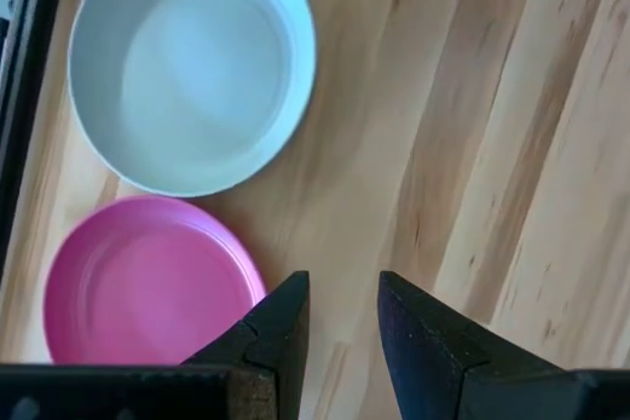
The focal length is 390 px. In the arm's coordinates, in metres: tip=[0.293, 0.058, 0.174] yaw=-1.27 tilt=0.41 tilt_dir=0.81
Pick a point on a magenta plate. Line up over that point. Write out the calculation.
Magenta plate: pixel (156, 283)
Going straight down, the gripper lands at: (380, 249)
Error right in the picture ≈ -0.182 m
Error up in the picture ≈ -0.029 m
Picture right, in the arm's axes = (cos(yaw), sin(yaw)) = (cos(-1.27), sin(-1.27)) = (0.296, -0.955)
Picture up, in the arm's axes = (-sin(yaw), cos(yaw)) = (0.955, 0.296)
Move = error right * picture right + error up * picture up = -0.182 * (0.296, -0.955) + (-0.029) * (0.955, 0.296) = (-0.082, 0.165) m
Goal = tip + move = (0.293, 0.058) + (-0.082, 0.165) = (0.211, 0.223) m
Length of the move = sqrt((-0.082)^2 + 0.165^2) = 0.184 m
Already lined up (within 0.02 m)? 0.184 >= 0.02, so no
